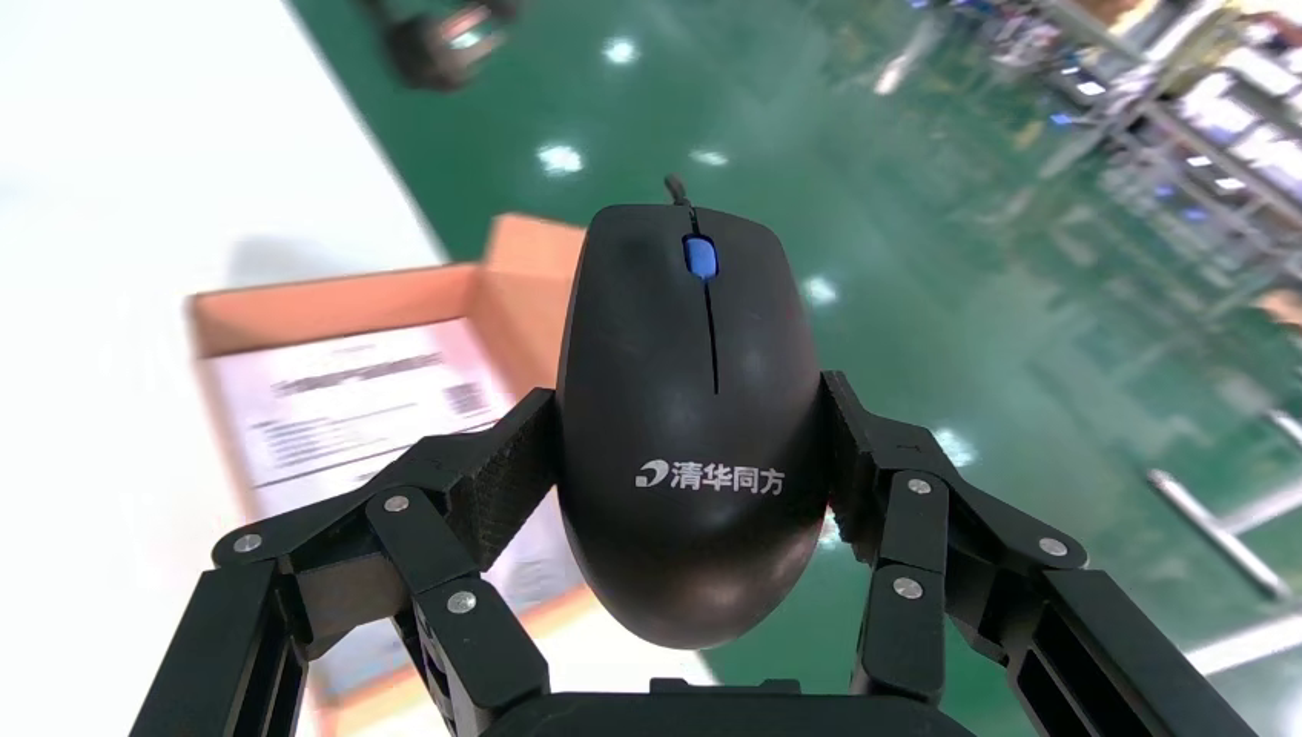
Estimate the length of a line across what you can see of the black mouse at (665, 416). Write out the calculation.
Physical size ≈ 5.5 cm
Edges: (561, 420), (822, 411)
Apparent size = √((822 - 561)² + (420 - 411)²) = 261 px
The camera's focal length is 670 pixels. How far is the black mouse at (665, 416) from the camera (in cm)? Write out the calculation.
Distance from the camera = focal length · physical size / apparent size = 670 · 5.5 / 261 = 14.1 cm
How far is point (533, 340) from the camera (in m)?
0.433
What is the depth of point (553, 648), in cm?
36.7
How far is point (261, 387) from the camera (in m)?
0.379
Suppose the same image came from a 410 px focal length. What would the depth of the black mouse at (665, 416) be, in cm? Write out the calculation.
Distance from the camera = focal length · physical size / apparent size = 410 · 5.5 / 261 = 8.6 cm
